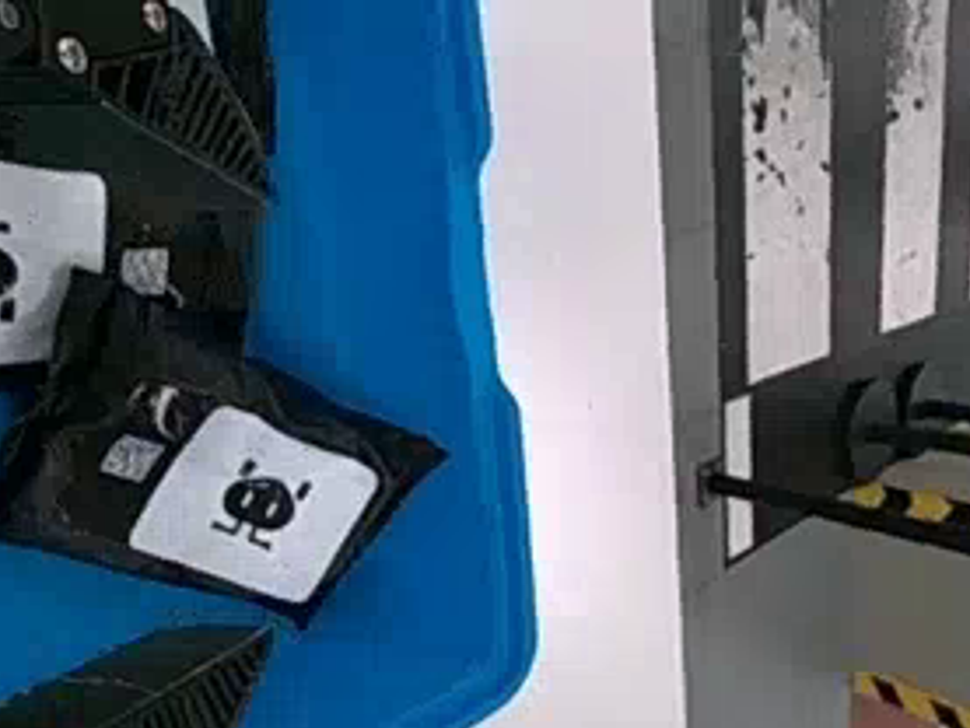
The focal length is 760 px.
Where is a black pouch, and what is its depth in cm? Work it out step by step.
Pixel: (187, 474)
Edges: (35, 409), (351, 561)
Size in the image = √((351 − 35)² + (561 − 409)²) = 351 px
Actual size ≈ 11.4 cm
Distance from the camera = focal length × actual size / size in the image = 760 × 11.4 / 351 = 24.7 cm
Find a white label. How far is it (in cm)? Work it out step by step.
Pixel: (260, 498)
Edges: (170, 471), (340, 546)
Size in the image = √((340 − 170)² + (546 − 471)²) = 186 px
Actual size ≈ 6.5 cm
Distance from the camera = focal length × actual size / size in the image = 760 × 6.5 / 186 = 26.6 cm
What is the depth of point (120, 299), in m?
0.211
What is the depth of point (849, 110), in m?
2.037
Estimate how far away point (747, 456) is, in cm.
193.8
